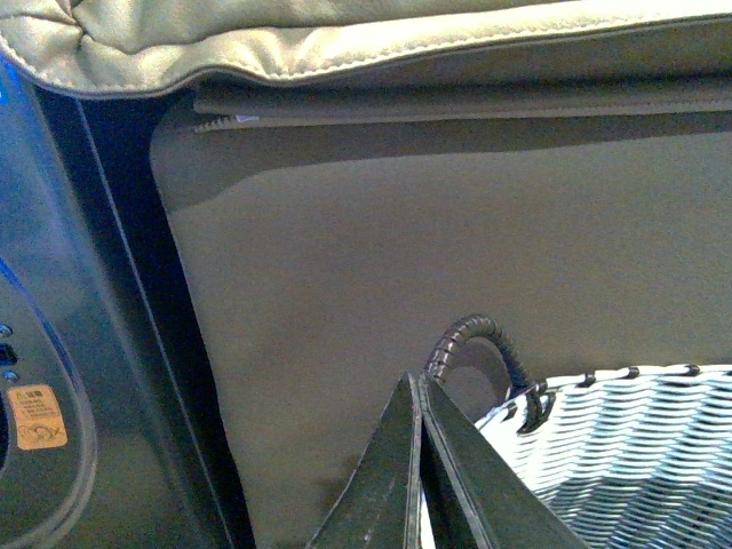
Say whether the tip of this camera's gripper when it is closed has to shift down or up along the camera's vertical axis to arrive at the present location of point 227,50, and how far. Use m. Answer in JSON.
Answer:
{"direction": "up", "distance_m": 0.116}

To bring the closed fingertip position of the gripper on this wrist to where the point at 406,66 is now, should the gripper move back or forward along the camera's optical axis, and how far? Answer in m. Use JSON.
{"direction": "forward", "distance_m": 0.098}

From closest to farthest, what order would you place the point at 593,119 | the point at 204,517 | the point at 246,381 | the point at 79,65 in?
the point at 79,65 < the point at 593,119 < the point at 246,381 < the point at 204,517

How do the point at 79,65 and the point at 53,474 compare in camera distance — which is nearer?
the point at 79,65

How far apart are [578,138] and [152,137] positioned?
0.224m

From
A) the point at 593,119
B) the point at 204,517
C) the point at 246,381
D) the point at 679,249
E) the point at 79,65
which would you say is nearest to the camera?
the point at 79,65

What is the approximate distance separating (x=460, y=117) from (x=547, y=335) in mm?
155

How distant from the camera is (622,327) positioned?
0.975 ft

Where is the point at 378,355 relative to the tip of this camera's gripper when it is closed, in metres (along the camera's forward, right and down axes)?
(0.203, 0.000, 0.027)

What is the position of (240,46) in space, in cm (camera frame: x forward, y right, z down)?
(18.6, -5.2, -9.6)

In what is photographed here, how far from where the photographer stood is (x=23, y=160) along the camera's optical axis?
21.5 centimetres

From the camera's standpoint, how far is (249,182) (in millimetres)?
245

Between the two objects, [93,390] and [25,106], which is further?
[93,390]

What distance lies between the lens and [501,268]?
0.272 metres

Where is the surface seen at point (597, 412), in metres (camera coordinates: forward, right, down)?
(0.316, 0.162, 0.093)

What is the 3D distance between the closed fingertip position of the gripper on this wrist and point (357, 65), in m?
0.142

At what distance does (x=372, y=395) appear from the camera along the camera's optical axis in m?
0.322

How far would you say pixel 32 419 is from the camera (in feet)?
1.028

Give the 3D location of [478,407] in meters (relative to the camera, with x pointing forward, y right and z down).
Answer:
(0.330, 0.081, 0.093)

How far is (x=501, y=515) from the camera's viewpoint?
6.0 centimetres

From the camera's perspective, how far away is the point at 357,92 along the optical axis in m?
0.221

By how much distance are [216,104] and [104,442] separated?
25.3cm

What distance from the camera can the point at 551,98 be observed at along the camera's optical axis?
226 mm

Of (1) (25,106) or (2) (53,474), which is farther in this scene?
(2) (53,474)

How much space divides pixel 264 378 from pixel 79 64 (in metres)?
0.209

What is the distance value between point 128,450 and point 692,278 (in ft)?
1.300

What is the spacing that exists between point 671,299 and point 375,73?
23.3 centimetres
